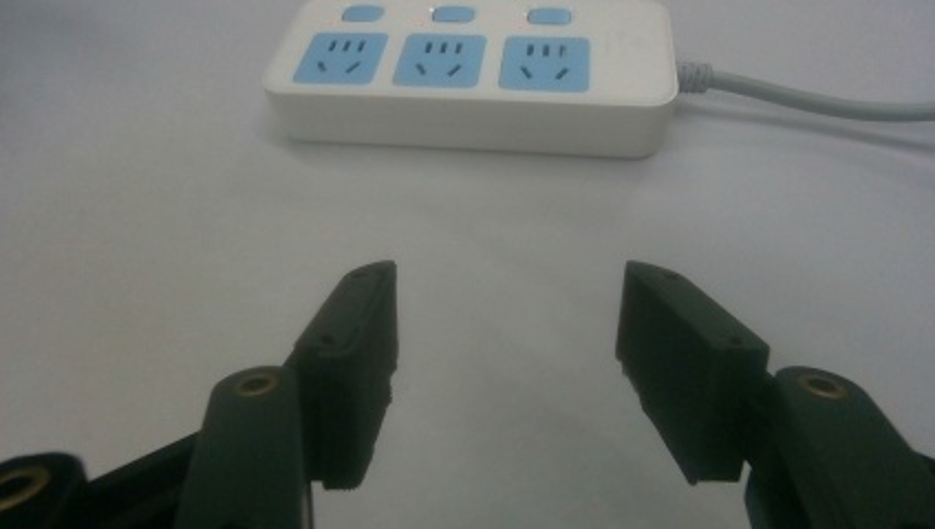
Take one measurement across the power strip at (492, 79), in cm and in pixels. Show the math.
Real size ≈ 16.3 cm
Edge pixels: (265, 79), (675, 79)
Size in the image = 675 - 265 = 410 px
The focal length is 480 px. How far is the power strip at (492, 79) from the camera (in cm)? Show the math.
Depth = focal length · real size / size in the image = 480 · 16.3 / 410 = 19.1 cm
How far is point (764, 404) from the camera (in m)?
0.068
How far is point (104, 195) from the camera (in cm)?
20.9
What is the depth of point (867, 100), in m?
0.212
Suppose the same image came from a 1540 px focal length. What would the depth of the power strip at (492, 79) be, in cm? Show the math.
Depth = focal length · real size / size in the image = 1540 · 16.3 / 410 = 61.2 cm
